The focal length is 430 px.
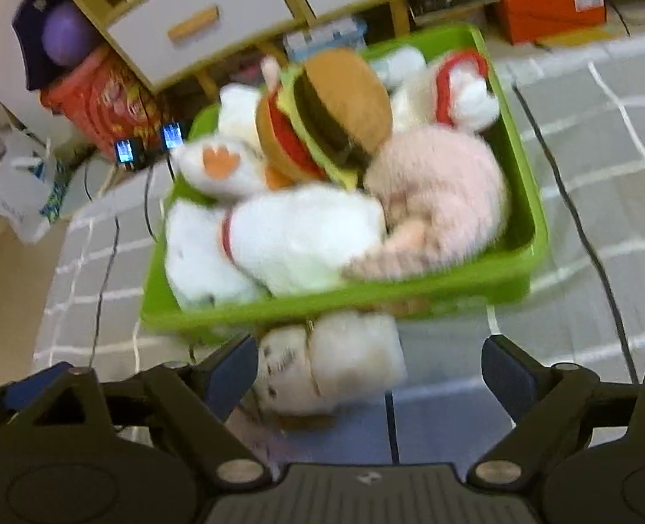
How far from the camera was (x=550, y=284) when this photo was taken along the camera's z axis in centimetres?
23.2

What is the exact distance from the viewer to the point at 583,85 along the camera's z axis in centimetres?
28.2

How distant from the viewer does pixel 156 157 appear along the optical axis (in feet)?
3.298

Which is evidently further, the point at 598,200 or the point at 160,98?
the point at 160,98

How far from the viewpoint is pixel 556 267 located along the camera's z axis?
0.234 metres

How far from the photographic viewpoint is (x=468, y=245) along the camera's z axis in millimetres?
189

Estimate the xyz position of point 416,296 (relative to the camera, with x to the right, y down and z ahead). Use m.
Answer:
(0.045, 0.016, 0.206)

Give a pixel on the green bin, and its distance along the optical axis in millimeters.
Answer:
(365, 296), 213 millimeters

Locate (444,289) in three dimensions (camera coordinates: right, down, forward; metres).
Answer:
(0.056, 0.013, 0.198)

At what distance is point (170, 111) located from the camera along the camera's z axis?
1117 millimetres

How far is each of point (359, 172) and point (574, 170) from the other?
0.148m

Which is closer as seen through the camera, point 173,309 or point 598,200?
point 598,200

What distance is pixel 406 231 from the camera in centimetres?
21.6

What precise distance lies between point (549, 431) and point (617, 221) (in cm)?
22.5

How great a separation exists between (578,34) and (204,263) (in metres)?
0.866

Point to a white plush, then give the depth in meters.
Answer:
(333, 361), 0.219 meters

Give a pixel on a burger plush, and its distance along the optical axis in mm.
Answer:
(329, 113), 223 mm

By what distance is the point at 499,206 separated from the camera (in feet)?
0.679

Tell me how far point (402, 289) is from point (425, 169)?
6.1 cm

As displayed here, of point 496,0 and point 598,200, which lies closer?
point 598,200
